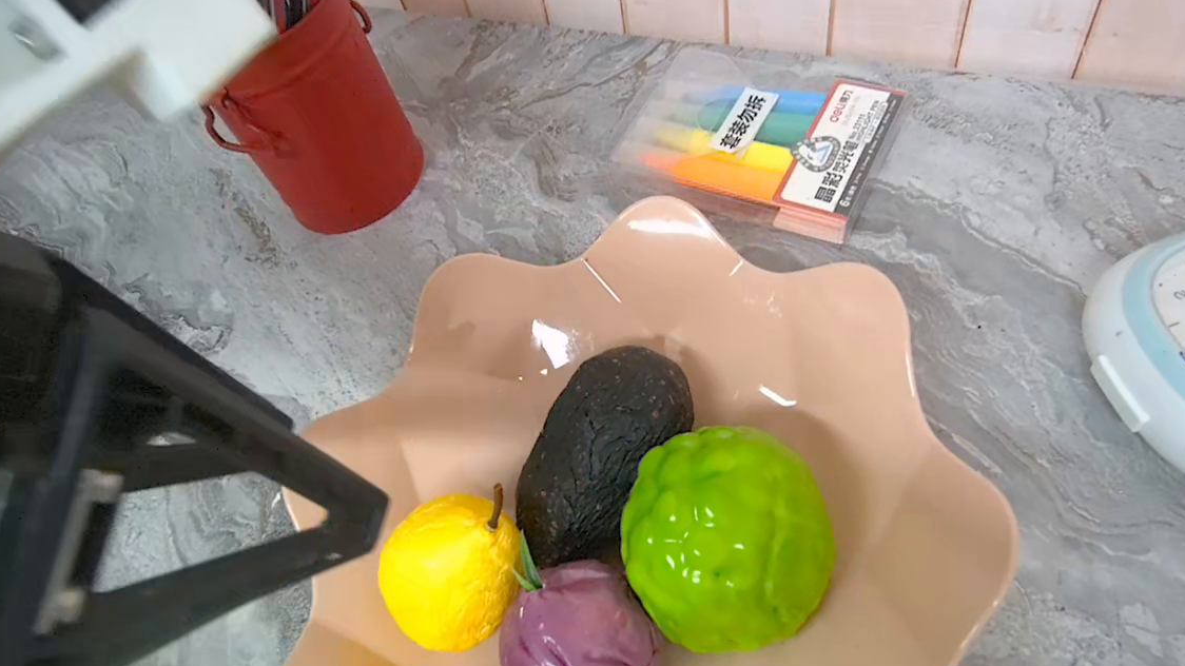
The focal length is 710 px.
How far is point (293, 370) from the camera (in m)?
0.390
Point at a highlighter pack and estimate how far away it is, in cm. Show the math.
Pixel: (760, 137)
Opposite edges: (637, 104), (873, 168)
Span in pixels = sqrt((873 - 637)**2 + (168 - 104)**2) = 245 px
Physical span ~ 13.8 cm
Depth = focal length * physical span / span in pixels = 710 * 13.8 / 245 = 40.0 cm
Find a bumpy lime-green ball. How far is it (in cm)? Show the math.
Pixel: (724, 514)
Opposite edges: (625, 565), (826, 514)
Span in pixels = sqrt((826 - 625)**2 + (565 - 514)**2) = 207 px
Physical span ~ 6.7 cm
Depth = focal length * physical span / span in pixels = 710 * 6.7 / 207 = 23.0 cm
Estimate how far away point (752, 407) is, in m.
0.301
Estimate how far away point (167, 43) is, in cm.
14.2
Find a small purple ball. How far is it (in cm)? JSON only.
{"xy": [577, 642], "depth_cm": 22.3}
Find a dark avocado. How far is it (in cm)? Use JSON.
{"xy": [626, 400], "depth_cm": 26.7}
